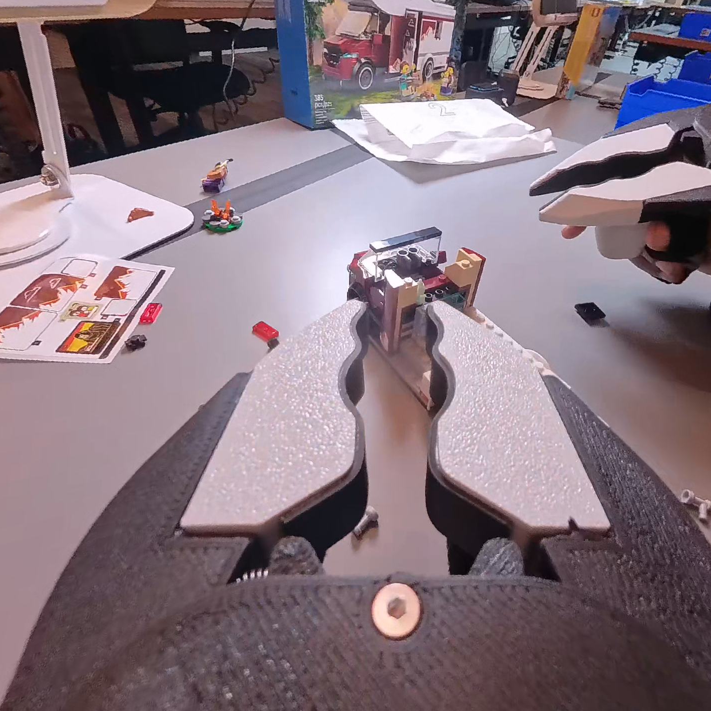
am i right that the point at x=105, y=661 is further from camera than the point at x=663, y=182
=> No.
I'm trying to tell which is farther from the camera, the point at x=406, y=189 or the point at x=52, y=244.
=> The point at x=406, y=189.
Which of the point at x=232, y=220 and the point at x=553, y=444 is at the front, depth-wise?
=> The point at x=553, y=444.
